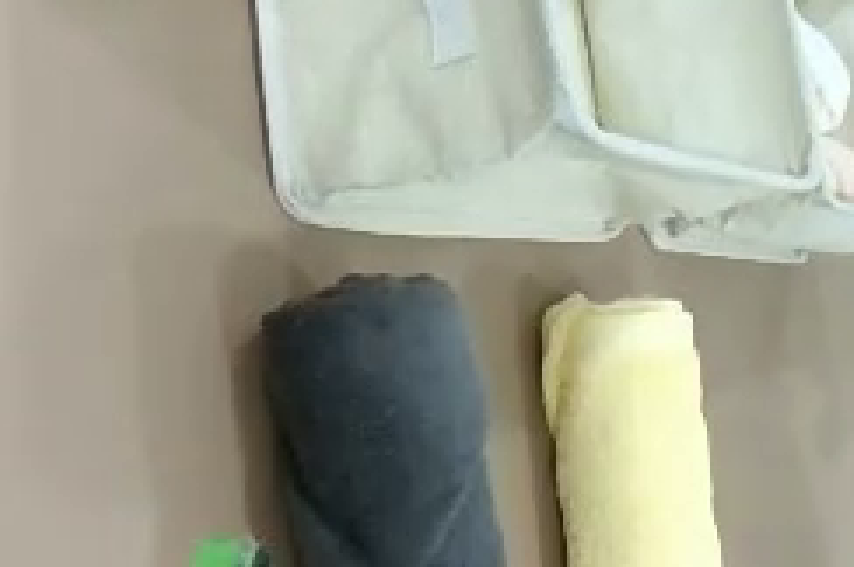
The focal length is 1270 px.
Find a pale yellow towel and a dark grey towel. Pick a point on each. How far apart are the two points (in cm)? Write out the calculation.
Pale yellow towel: at (638, 523), depth: about 58.2 cm
Dark grey towel: at (411, 558), depth: about 41.9 cm
Gap in the image plane: about 8.5 cm
Depth gap = 58.2 - 41.9 = 16.3 cm
Straight-line distance = sqrt(gap in the image plane^2 + depth gap^2) = sqrt(8.5^2 + 16.3^2) = 18.4 cm
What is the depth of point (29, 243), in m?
0.374
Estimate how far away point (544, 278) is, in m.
0.648
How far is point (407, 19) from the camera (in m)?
0.475
